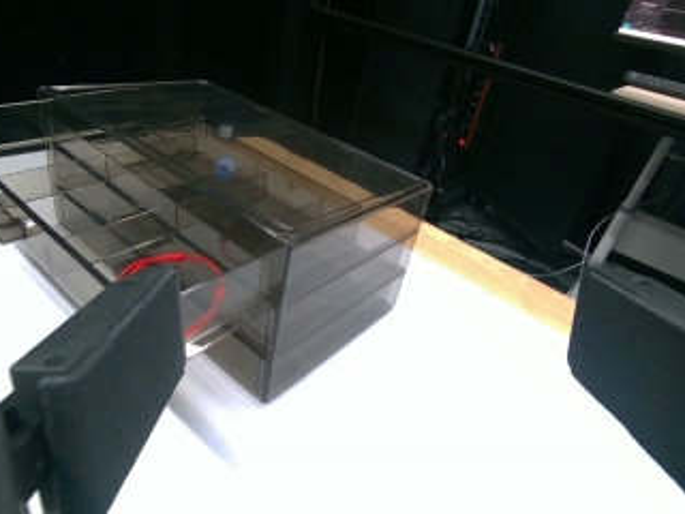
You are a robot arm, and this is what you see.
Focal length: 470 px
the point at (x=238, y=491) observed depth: 21.2 centimetres
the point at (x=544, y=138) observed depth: 170.7 centimetres
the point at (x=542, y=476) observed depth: 25.3 centimetres
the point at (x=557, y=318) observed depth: 41.2 centimetres
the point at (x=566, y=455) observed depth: 26.8 centimetres
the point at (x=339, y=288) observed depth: 26.0 centimetres
